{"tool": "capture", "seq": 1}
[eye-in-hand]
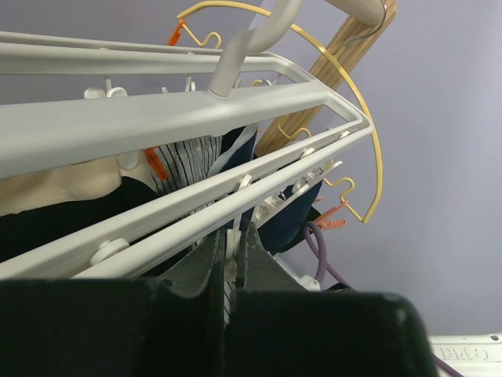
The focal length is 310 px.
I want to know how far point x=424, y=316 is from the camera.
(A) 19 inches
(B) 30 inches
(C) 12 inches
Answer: B
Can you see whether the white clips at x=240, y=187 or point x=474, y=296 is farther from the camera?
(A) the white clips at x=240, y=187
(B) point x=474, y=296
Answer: B
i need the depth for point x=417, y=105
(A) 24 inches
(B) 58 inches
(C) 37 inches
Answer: A
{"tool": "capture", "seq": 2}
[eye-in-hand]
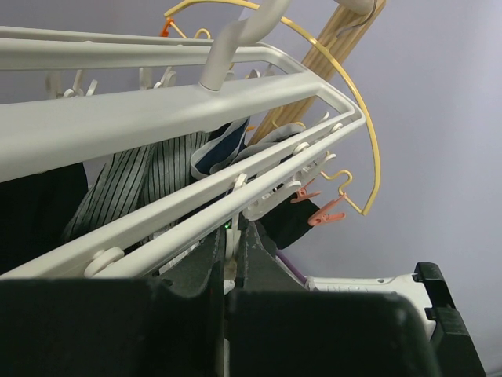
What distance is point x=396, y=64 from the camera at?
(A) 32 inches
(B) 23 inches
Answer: B
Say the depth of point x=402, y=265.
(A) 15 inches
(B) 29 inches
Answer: B
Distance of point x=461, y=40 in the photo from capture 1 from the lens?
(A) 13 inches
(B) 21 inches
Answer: B
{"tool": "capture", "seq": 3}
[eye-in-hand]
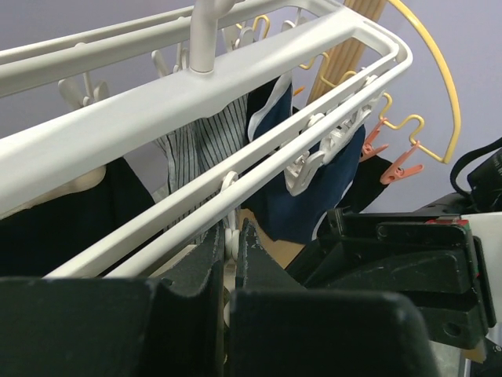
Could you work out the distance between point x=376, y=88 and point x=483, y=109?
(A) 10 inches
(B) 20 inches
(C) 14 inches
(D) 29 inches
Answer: B
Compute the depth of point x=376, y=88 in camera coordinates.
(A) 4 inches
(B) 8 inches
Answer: B
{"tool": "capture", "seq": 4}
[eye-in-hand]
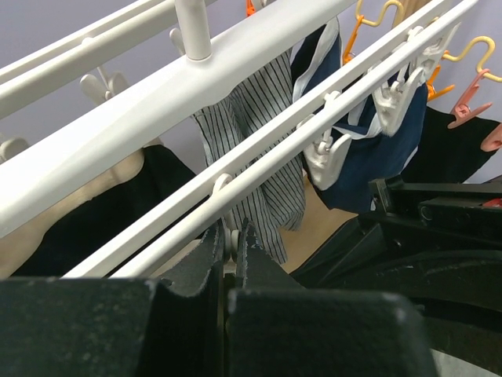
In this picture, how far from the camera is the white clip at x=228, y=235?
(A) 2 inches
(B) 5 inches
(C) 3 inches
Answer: B
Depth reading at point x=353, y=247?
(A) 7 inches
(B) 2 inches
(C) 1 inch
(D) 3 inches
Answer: A
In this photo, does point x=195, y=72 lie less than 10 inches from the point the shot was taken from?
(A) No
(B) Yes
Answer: B
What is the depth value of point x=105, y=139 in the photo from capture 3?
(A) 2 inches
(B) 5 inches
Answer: B
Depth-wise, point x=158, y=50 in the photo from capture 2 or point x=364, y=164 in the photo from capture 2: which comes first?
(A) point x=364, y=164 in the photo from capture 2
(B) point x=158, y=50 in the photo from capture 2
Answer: B
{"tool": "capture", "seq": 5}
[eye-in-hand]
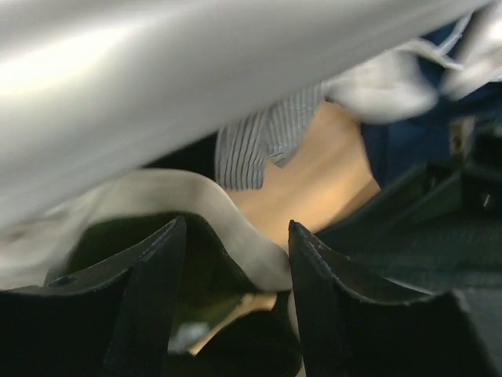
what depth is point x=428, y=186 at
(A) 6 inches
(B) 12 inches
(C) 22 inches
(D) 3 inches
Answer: A
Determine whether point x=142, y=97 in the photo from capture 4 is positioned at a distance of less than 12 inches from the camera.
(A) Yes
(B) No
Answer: A
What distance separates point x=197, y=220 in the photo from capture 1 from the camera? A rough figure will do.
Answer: 5 inches.
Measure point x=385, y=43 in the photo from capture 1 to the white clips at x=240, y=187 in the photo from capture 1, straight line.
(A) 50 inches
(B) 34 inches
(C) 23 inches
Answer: C
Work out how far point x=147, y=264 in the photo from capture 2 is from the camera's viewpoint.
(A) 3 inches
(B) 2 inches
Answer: A
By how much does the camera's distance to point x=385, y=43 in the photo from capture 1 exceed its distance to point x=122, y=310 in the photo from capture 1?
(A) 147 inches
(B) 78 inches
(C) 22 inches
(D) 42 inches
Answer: C
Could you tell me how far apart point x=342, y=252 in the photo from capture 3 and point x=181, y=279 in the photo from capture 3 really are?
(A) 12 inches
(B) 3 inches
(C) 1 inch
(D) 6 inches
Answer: D
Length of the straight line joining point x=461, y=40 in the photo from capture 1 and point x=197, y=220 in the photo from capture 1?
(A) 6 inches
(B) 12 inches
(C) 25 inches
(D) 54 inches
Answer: C
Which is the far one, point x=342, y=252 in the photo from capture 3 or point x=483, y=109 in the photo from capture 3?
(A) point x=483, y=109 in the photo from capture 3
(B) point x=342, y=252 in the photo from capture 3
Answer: A
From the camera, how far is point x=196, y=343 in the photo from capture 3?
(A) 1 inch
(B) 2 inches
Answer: B
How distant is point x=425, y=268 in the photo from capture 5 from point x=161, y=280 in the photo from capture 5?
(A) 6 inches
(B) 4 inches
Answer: B
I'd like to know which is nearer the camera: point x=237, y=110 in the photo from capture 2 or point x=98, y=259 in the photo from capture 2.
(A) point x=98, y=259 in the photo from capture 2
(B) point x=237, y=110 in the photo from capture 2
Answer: A
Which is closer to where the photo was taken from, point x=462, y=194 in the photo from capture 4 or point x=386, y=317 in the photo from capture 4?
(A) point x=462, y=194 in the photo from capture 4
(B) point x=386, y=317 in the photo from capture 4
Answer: B
